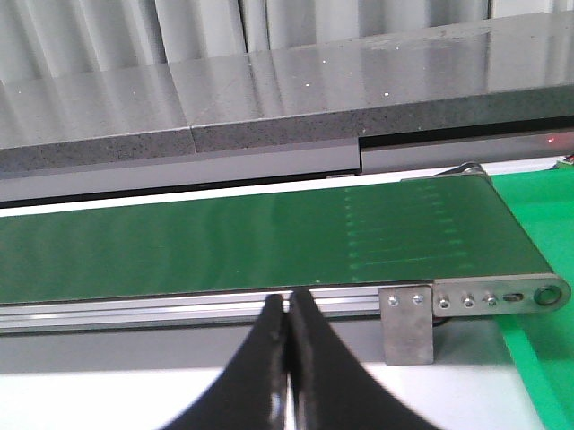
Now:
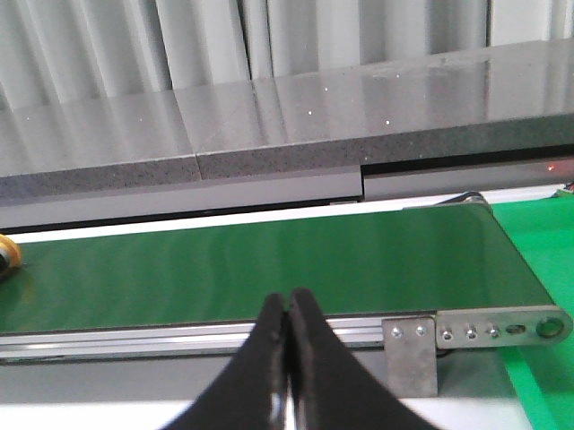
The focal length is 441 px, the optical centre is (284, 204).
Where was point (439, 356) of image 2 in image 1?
[435, 324]
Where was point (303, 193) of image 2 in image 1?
[300, 166]
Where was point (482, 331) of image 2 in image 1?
[480, 299]
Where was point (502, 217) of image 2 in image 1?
[502, 188]
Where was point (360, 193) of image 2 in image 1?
[357, 165]
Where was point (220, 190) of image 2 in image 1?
[215, 163]
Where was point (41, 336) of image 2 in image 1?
[35, 306]
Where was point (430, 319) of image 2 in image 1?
[428, 287]
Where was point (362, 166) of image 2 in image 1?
[360, 138]
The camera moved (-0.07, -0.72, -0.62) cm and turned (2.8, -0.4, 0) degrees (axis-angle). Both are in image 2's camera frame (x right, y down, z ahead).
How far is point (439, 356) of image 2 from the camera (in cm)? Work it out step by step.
Match in image 1: (435, 324)
Lens distortion: small
Corrected for the turn = (435, 324) rotated by (-2.8, 0.4, 0) degrees = (441, 348)
Parallax in y = 348 − 356 = -8 px, too small to triangulate
Depth ≈ 34.3 cm
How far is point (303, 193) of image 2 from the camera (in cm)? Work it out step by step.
Match in image 1: (300, 166)
Lens distortion: small
Corrected for the turn = (300, 166) rotated by (-2.8, 0.4, 0) degrees = (303, 188)
Parallax in y = 188 − 193 = -5 px, too small to triangulate
Depth ≈ 63.0 cm
